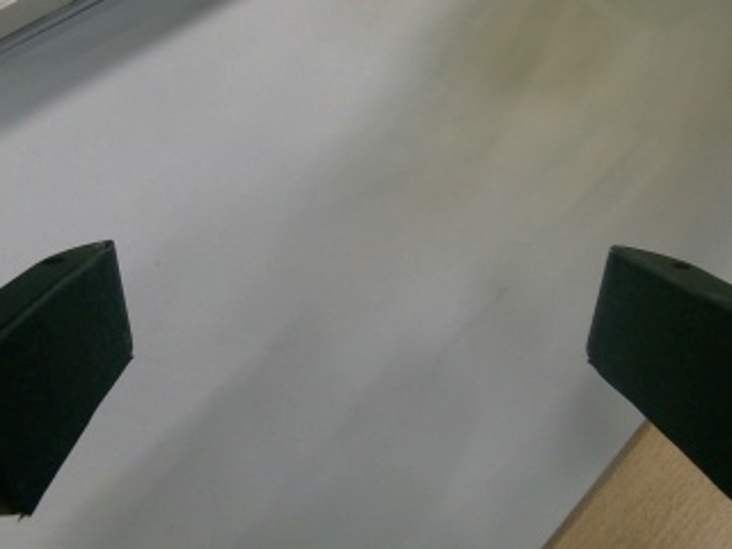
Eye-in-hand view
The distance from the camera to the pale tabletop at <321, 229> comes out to 5.9 in.
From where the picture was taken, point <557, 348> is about 5.3 in away.
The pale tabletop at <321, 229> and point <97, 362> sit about 3.2 in from each other.
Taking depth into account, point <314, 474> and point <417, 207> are 3.3 in apart.
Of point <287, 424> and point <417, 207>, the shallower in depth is point <287, 424>.
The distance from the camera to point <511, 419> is 4.9 in.
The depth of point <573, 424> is 5.0 in.
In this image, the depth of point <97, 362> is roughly 3.2 in.
